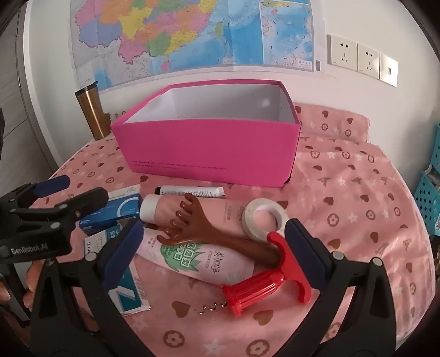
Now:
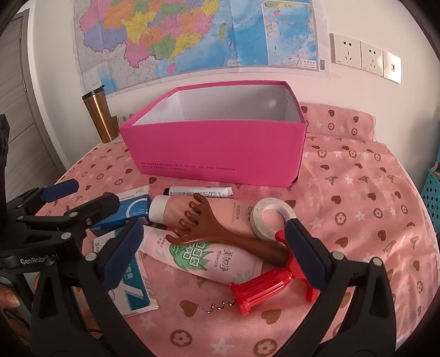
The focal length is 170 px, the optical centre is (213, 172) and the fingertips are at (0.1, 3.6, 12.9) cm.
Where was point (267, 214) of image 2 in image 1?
[259, 214]
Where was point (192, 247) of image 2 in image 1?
[183, 248]
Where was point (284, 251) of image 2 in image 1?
[275, 253]
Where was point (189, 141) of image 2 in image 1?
[181, 142]
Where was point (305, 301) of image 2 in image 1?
[297, 303]
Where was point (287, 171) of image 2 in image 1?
[280, 172]
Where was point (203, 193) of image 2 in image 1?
[195, 193]
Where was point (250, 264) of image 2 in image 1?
[241, 265]
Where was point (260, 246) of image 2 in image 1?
[252, 247]
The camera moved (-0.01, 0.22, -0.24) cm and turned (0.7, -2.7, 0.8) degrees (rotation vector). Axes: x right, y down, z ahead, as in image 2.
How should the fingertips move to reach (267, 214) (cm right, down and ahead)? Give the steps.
Match in image 1: (259, 214)
Lens distortion: small
With the camera's turn undone = (259, 214) rotated by (-0.7, 2.7, -0.8) degrees = (268, 216)
Shift in y = 216 - 214 = 2 px, too small to triangulate
Estimated depth ≈ 19.1 cm
Right of the camera ≈ 6.5 cm
Down from the camera ≈ 5.0 cm
From the fingertips = (right, down, depth) - fingertips = (6.5, 5.0, 19.1) - (0.1, 3.6, 12.9) = (6.4, 1.4, 6.2) cm
Between the fingers? no
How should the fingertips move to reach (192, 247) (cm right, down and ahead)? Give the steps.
Match in image 1: (183, 248)
Lens distortion: small
With the camera's turn undone = (183, 248) rotated by (-0.7, 2.7, -0.8) degrees = (192, 250)
Shift in y = 250 - 247 = 3 px, too small to triangulate
Estimated depth ≈ 16.1 cm
Right of the camera ≈ -2.2 cm
Down from the camera ≈ 7.7 cm
From the fingertips = (right, down, depth) - fingertips = (-2.2, 7.7, 16.1) - (0.1, 3.6, 12.9) = (-2.3, 4.1, 3.2) cm
Between the fingers? no
